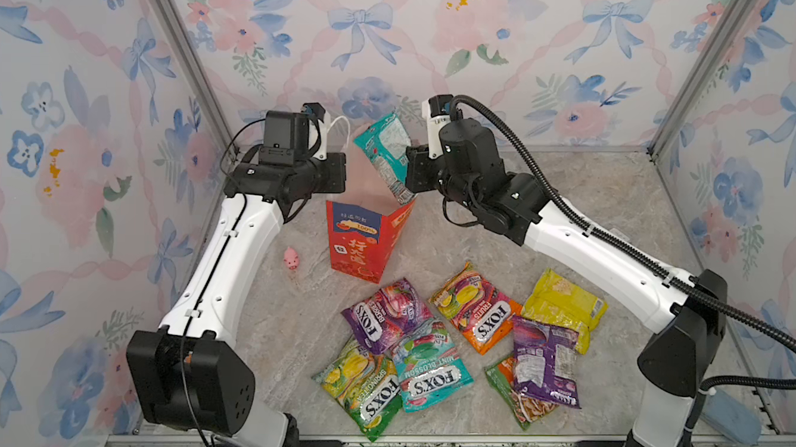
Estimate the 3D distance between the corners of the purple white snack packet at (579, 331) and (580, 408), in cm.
14.1
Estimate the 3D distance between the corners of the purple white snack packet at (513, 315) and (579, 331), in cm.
13.0
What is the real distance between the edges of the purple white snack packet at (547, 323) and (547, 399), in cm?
13.8
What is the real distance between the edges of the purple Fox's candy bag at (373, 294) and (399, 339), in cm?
10.4
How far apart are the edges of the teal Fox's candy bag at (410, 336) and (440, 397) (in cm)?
11.9
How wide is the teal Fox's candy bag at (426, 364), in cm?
12.1
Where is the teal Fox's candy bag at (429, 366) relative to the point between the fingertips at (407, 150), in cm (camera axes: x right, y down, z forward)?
3.8, 39.5, 6.2
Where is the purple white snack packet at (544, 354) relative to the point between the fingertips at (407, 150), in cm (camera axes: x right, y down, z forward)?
25.6, 37.6, 7.3
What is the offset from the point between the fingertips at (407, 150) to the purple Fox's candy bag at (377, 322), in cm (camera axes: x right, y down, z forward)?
-6.2, 32.6, 10.4
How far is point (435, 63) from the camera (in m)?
1.072
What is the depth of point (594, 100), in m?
1.154
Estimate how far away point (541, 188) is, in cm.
51.8
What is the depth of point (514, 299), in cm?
94.7
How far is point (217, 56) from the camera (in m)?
1.044
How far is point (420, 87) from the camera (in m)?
1.122
